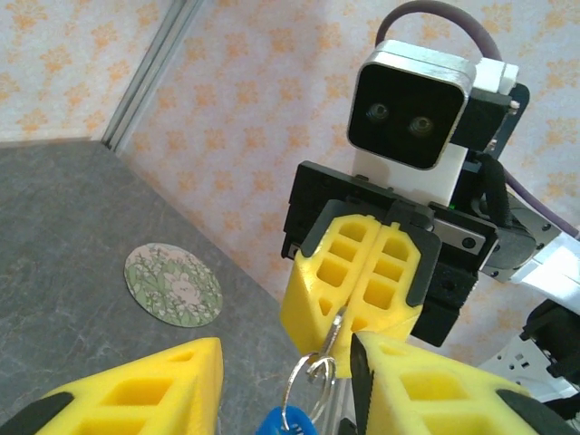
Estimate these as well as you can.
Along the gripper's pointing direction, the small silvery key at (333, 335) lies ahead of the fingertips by 2 cm.
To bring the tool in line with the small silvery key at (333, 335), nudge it right.
